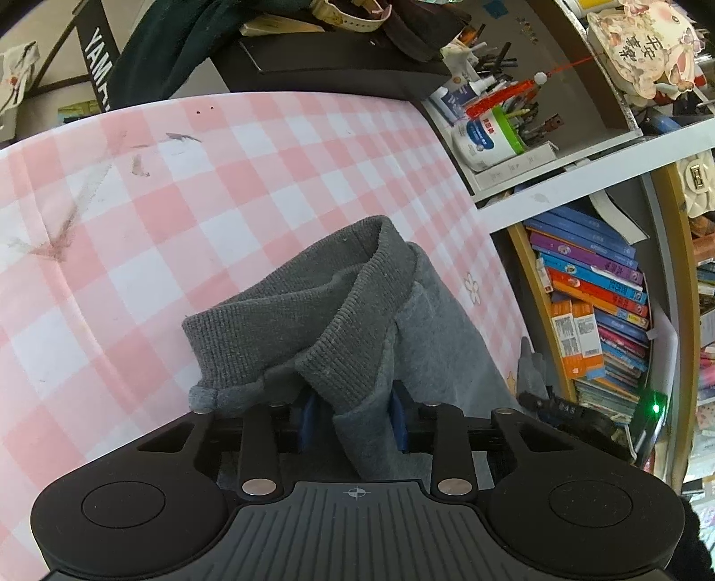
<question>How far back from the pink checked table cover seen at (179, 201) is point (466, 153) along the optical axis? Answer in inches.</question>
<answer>Approximately 13 inches.</answer>
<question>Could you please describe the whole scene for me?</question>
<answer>A black gripper is positioned over a crumpled grey fabric item on a pink and white checked cover. Shelves on the right hold books, pens and other small items, and dark fabric lies on a black surface at the top. A small green light glows on a device at the right.</answer>
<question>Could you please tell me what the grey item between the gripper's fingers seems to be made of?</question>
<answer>It seems to be made of soft knitted fabric.</answer>
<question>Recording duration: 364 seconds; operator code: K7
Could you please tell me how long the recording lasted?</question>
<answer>The recording lasted 364 seconds.</answer>
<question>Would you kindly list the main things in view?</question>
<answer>Grey garment, pink checked cover, black gripper, books, shelves, pens</answer>
